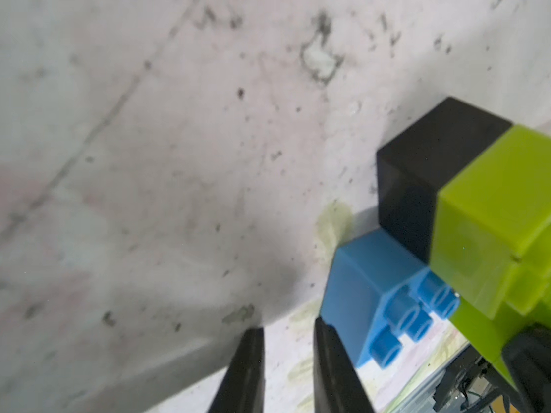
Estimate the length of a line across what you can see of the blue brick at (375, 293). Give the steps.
Real span ~ 3.5 cm
Edges: (339, 247), (413, 340)
Span in the image = sqrt((413 - 339)**2 + (340 - 247)**2) = 119 px
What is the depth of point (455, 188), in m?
0.08
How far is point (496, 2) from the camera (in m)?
0.09
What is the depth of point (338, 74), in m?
0.07
